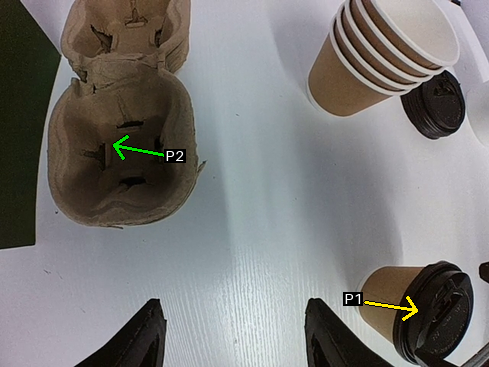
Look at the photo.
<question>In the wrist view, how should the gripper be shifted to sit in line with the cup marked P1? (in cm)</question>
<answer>That's 12.9 centimetres right and 5.7 centimetres down.</answer>
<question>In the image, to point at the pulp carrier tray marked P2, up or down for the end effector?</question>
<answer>Up, in its own frame.</answer>
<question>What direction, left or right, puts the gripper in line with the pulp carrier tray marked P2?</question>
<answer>For the pulp carrier tray marked P2, it's left.</answer>
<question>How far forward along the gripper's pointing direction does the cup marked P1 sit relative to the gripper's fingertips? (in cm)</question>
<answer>Still 2.5 centimetres.</answer>
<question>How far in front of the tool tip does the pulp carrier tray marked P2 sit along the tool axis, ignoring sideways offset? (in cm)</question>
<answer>About 12.2 centimetres along the axis.</answer>
